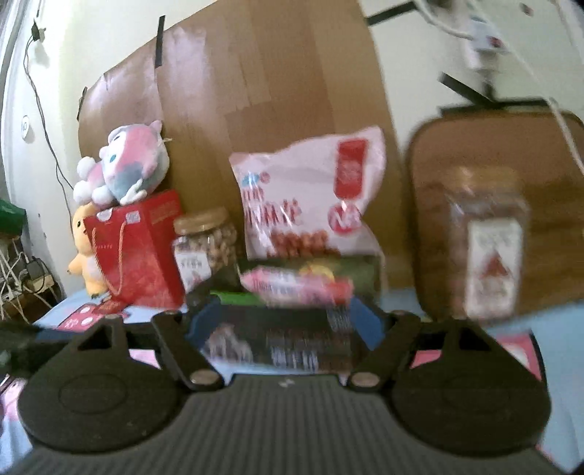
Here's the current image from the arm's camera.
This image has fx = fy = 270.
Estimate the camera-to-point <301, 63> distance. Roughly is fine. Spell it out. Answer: thirty-five centimetres
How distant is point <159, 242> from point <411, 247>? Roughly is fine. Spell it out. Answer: thirty-nine centimetres
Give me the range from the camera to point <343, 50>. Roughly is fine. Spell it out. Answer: thirty-two centimetres
